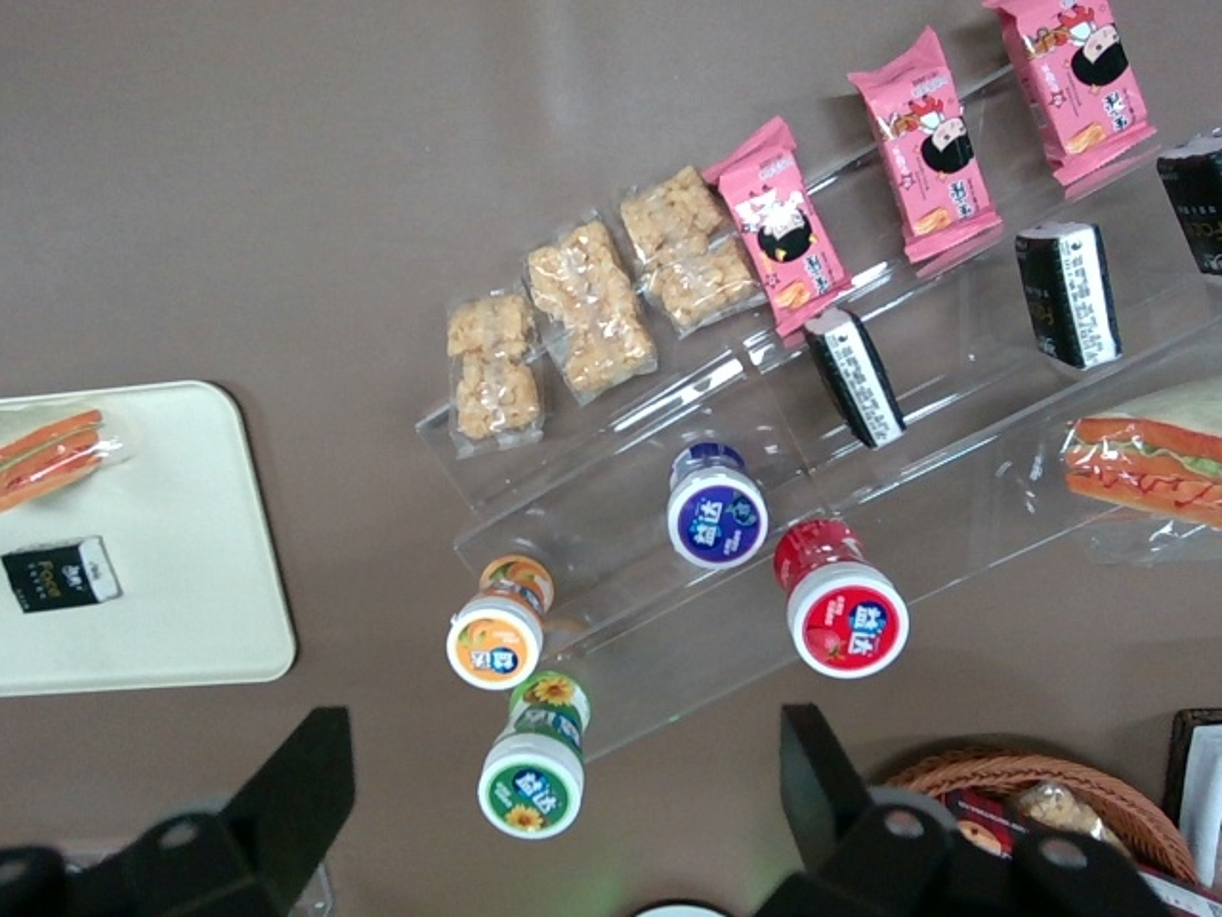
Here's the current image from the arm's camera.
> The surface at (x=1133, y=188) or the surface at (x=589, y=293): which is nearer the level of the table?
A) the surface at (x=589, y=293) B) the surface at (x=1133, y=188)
B
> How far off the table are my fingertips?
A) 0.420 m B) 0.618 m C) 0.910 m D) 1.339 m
A
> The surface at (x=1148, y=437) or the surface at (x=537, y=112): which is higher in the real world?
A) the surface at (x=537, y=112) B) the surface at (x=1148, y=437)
B
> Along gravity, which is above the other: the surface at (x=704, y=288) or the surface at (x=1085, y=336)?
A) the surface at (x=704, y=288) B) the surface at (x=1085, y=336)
B
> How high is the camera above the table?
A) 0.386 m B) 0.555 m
B
